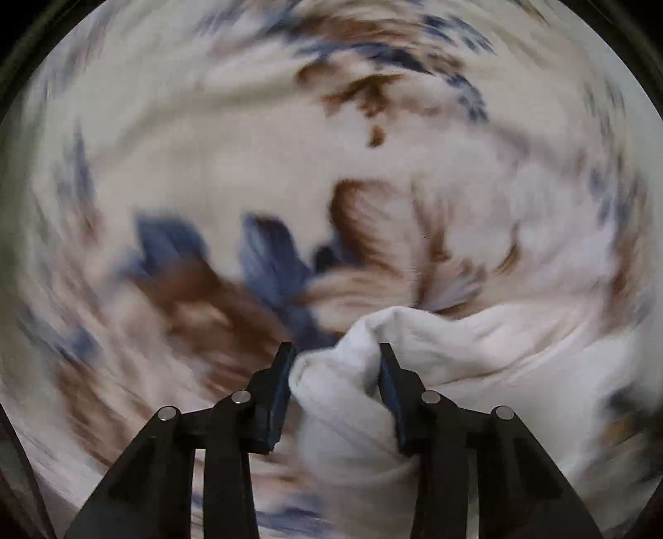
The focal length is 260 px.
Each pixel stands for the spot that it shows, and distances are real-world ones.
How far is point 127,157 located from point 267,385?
0.17 meters

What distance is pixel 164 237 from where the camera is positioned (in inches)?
4.90

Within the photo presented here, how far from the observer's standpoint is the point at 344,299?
0.13 meters

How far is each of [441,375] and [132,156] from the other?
0.758ft

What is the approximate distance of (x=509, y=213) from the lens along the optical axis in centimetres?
12.1

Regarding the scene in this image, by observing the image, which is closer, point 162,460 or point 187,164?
point 162,460

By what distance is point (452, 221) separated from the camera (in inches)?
4.86

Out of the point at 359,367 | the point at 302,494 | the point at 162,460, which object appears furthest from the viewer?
the point at 302,494

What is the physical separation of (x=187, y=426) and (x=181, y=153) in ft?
0.46

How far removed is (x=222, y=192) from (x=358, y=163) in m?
0.07

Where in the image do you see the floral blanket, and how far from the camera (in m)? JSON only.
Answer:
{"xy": [249, 166], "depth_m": 0.120}

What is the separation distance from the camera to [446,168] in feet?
0.39

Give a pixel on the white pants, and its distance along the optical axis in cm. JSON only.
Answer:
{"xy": [449, 349], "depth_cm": 12.3}

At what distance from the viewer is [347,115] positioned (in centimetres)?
11.6

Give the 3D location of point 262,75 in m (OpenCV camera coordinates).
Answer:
(-0.040, -0.122, 0.110)

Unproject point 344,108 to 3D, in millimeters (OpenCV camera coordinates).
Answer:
(8, -94, 115)

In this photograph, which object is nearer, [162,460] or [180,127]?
[162,460]

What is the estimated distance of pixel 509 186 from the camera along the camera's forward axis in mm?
117

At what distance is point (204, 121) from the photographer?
115 millimetres
